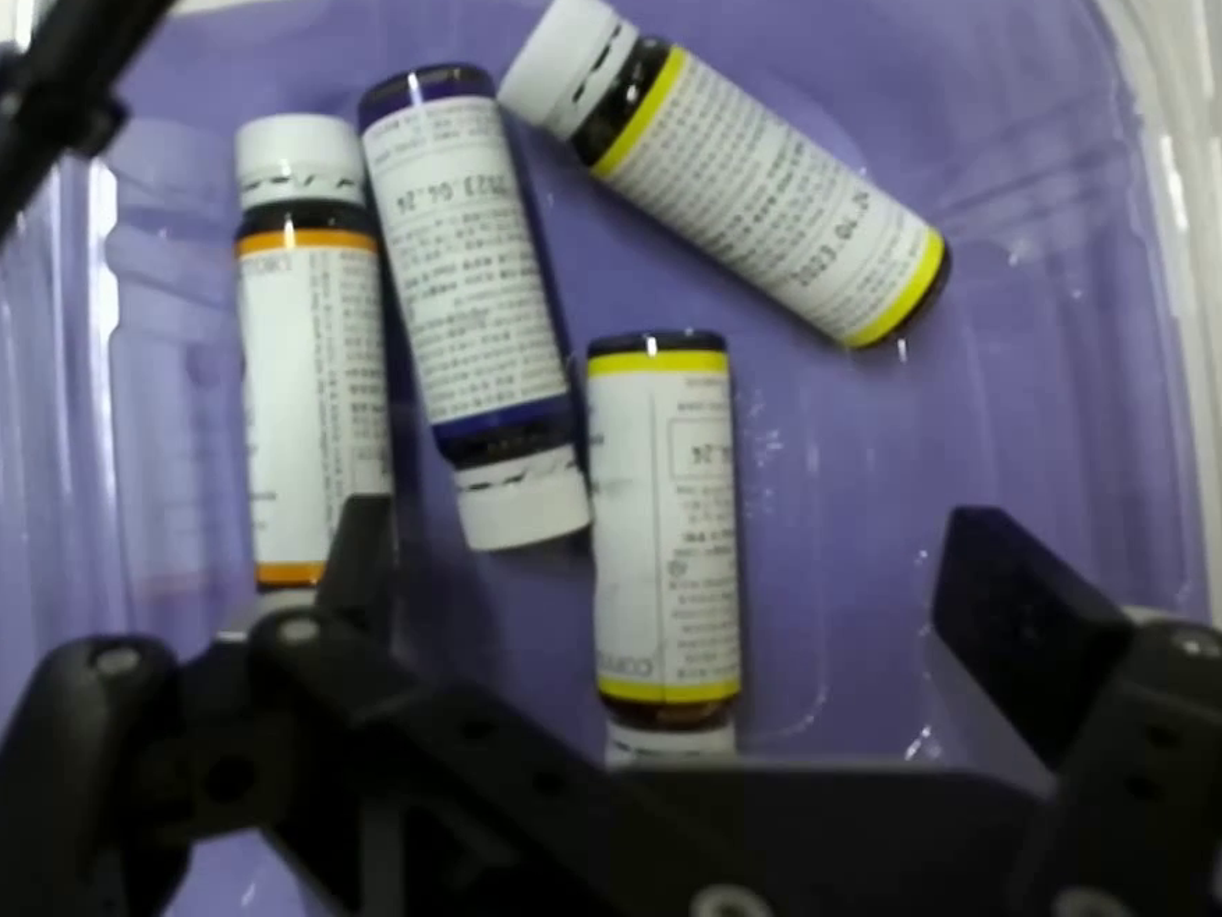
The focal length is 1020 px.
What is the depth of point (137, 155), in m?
0.190
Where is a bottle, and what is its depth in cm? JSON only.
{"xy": [690, 148], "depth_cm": 15.9}
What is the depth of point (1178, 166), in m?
0.196
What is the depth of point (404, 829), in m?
0.097
